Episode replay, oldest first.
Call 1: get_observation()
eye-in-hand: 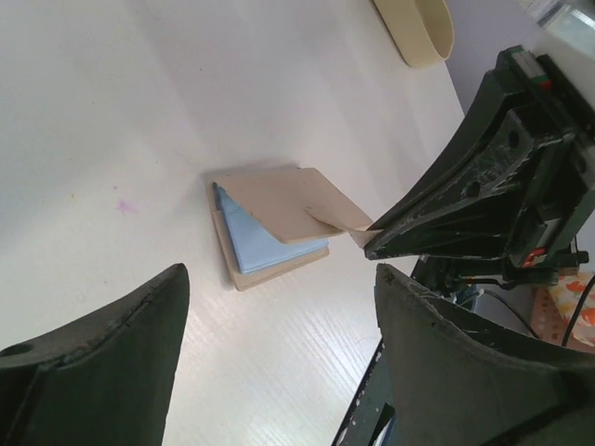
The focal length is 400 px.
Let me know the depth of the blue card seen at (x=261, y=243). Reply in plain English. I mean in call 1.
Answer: About 11.7 in.
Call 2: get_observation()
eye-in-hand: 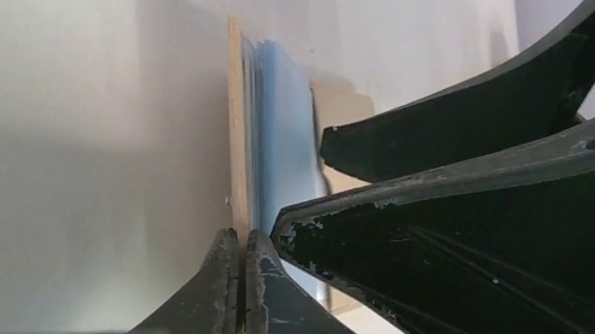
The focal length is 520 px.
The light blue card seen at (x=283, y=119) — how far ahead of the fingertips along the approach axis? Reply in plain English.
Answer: That'd be 1.9 in.
